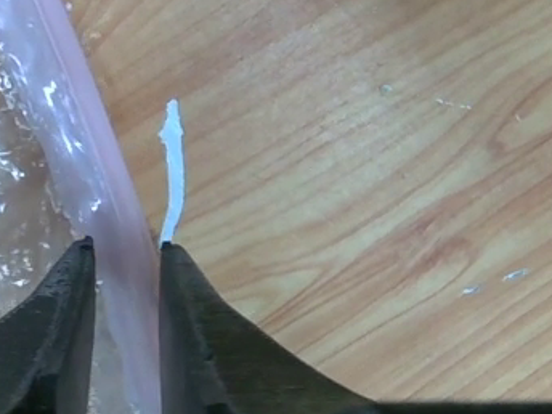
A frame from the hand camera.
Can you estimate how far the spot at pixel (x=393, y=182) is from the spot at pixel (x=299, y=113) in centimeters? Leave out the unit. 2.8
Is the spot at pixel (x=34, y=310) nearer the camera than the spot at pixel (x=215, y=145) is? yes
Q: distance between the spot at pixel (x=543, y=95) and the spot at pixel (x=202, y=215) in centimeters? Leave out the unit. 8.2
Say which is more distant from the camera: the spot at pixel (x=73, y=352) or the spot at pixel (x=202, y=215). spot at pixel (x=202, y=215)
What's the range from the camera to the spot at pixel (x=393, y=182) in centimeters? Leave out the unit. 16.8
